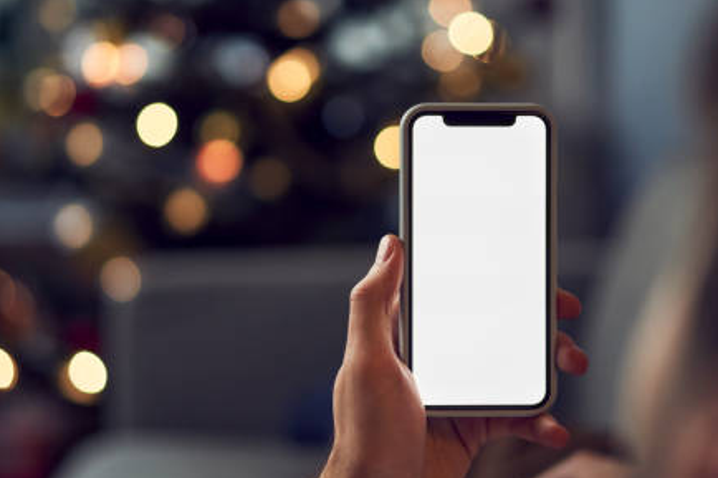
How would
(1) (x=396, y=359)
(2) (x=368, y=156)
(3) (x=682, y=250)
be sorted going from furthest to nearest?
(2) (x=368, y=156) → (1) (x=396, y=359) → (3) (x=682, y=250)

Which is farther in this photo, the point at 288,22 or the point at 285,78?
the point at 288,22

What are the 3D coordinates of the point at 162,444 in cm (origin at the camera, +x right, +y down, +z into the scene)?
(-23, 24, 119)

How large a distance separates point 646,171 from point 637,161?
0.07m

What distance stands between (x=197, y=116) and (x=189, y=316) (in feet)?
1.47

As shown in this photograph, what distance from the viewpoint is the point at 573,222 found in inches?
76.0

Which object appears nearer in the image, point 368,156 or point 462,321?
point 462,321

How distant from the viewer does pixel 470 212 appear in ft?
1.28

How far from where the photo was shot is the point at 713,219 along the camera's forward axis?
25 cm

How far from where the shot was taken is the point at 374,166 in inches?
55.6

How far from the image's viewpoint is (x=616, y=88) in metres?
2.21

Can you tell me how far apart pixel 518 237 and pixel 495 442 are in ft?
0.27

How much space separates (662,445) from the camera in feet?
0.84

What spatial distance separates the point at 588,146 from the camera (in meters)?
2.33

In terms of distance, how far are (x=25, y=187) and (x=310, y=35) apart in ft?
3.30

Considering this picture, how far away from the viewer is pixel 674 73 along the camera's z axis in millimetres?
1712

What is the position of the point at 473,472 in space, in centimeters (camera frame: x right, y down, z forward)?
(4, 9, 39)

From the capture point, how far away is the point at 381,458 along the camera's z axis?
0.37m

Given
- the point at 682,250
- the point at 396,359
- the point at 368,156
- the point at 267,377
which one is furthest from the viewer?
the point at 368,156

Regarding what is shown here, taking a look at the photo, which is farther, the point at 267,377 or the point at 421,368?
the point at 267,377

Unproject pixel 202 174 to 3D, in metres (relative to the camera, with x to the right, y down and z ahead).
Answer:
(-0.23, -0.09, 1.45)

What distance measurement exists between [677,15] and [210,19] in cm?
82

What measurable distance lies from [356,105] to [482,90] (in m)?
0.28
